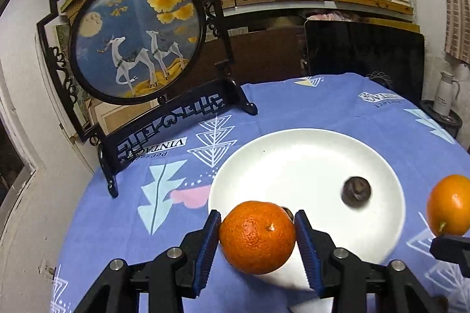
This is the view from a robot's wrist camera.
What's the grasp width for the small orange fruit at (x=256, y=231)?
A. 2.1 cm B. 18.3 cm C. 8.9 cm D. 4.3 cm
D

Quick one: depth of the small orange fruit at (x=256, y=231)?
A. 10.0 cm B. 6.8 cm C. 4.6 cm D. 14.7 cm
A

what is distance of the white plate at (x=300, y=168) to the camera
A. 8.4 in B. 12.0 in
B

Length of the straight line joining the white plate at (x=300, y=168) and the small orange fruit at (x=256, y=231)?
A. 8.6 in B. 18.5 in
A

